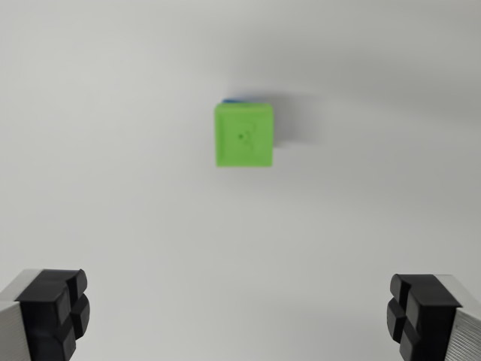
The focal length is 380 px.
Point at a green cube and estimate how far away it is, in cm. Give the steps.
Pixel: (244, 124)
Edge pixels: (216, 134), (273, 134)
Size in the image = 273 - 216 = 57 px
True size ~ 5.3 cm
Distance from the camera = focal length * true size / size in the image = 380 * 5.3 / 57 = 35.3 cm
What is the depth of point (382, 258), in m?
0.50
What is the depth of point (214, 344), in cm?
54.4
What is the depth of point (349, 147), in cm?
46.2
